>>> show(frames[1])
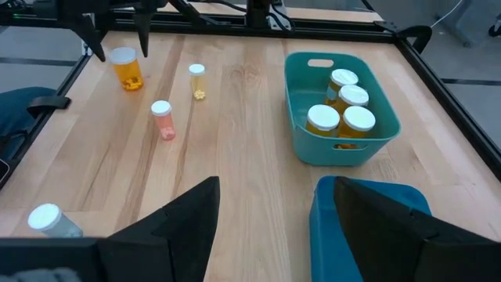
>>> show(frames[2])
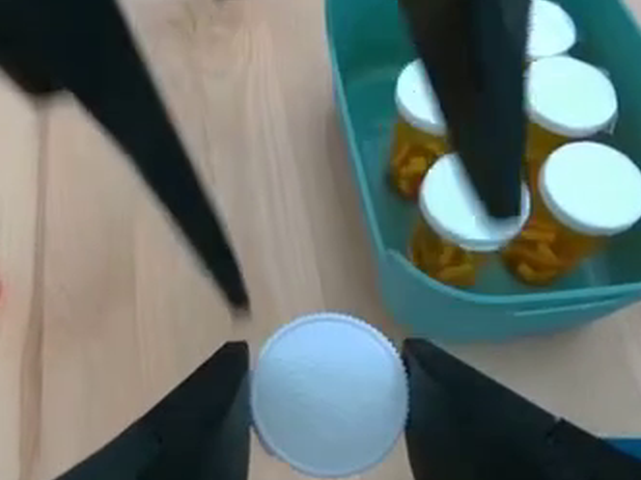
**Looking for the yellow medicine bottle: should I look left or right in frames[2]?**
right

